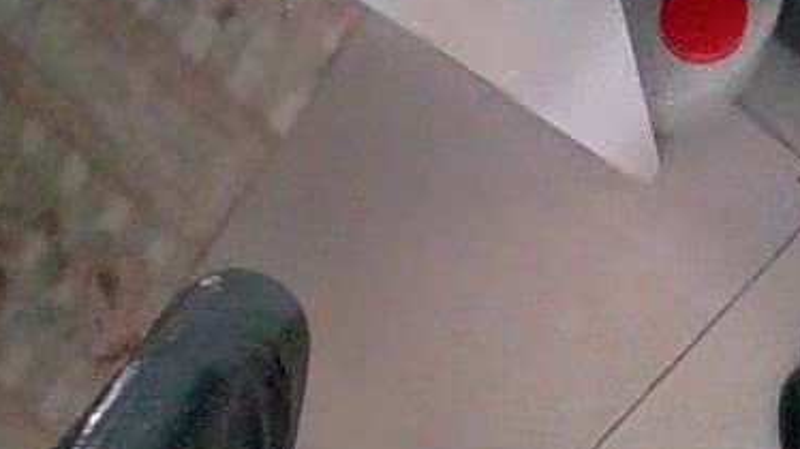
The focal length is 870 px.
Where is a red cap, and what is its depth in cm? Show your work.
Position in the image: (704, 13)
Endpoints: (659, 16), (747, 16)
Span in the image = 747 - 659 = 88 px
Physical span: about 4.0 cm
Depth = focal length * physical span / span in the image = 870 * 4.0 / 88 = 39.5 cm
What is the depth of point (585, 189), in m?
0.66
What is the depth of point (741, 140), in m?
0.63
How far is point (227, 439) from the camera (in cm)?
7.2
